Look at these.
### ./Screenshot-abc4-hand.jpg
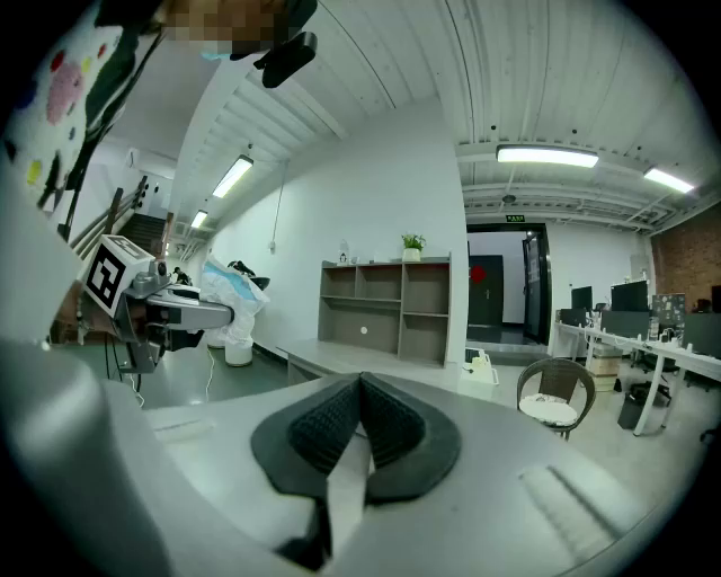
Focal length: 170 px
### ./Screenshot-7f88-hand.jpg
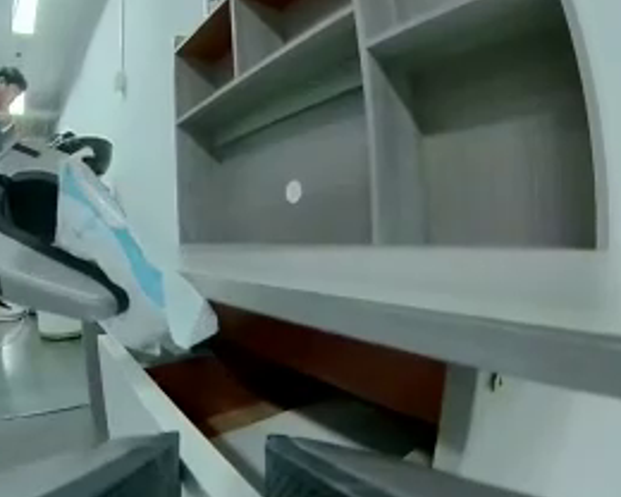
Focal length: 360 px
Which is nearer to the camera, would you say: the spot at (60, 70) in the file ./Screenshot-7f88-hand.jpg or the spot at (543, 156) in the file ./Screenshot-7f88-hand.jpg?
spot at (543, 156) in the file ./Screenshot-7f88-hand.jpg

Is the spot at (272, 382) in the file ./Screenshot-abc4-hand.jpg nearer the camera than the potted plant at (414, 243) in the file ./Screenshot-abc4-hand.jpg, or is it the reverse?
potted plant at (414, 243) in the file ./Screenshot-abc4-hand.jpg

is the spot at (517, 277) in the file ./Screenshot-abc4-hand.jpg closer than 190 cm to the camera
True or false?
false

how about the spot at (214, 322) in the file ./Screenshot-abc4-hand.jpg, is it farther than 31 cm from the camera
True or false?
false

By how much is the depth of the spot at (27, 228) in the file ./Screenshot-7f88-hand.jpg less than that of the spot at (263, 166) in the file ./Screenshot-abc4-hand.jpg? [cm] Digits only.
189

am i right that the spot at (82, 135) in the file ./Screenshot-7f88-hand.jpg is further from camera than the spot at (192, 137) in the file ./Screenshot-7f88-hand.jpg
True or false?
true

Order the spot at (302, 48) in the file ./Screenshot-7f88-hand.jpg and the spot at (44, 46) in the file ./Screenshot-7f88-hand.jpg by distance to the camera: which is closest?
spot at (302, 48) in the file ./Screenshot-7f88-hand.jpg

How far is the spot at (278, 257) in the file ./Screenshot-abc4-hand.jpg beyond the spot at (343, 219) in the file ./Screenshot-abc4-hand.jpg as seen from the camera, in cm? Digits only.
44

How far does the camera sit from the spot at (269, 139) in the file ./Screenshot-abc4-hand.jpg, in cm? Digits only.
160

